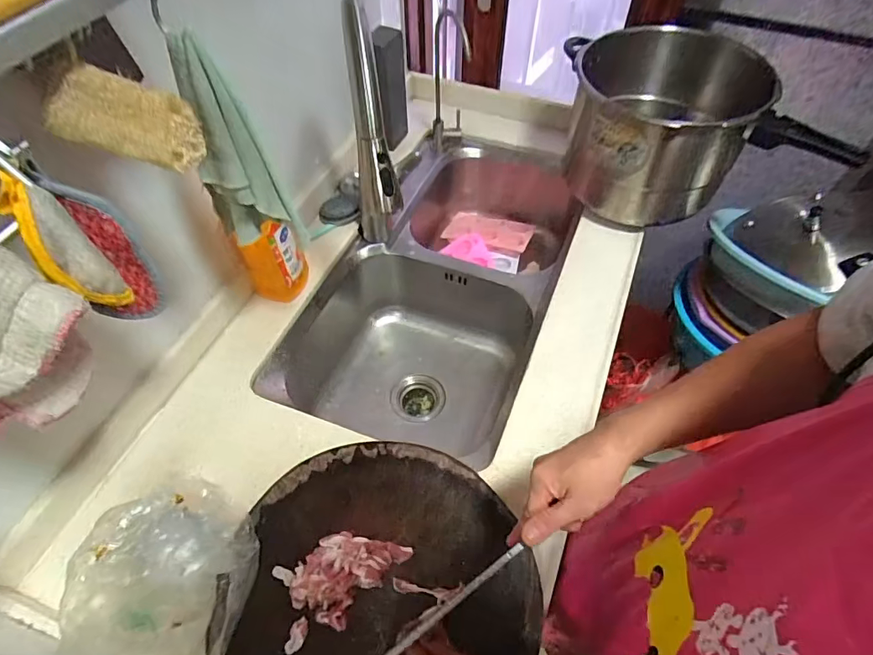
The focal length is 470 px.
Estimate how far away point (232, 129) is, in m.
0.48
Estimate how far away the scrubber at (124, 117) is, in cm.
37.3
